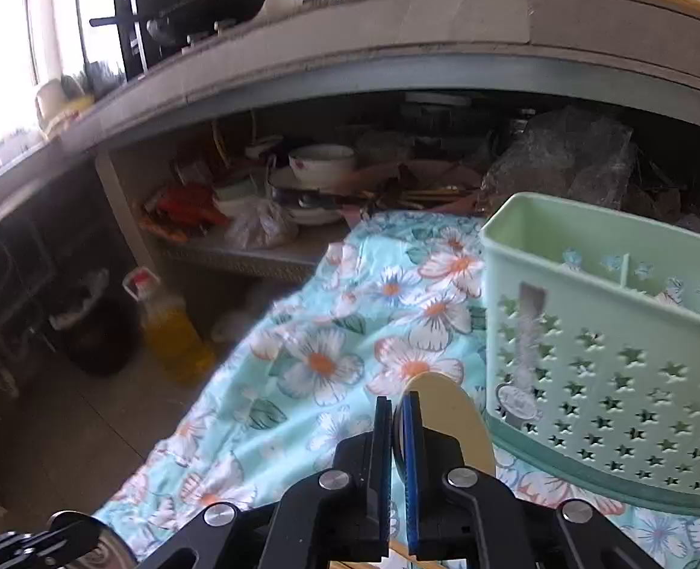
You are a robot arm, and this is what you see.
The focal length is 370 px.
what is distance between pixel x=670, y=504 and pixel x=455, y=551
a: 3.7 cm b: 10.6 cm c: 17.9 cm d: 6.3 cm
c
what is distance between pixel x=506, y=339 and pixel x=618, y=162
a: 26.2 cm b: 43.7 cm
b
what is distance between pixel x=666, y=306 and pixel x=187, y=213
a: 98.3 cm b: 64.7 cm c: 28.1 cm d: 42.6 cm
a
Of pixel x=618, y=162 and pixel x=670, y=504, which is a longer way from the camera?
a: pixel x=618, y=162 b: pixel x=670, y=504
a
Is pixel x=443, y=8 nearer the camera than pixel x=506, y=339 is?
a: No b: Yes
a
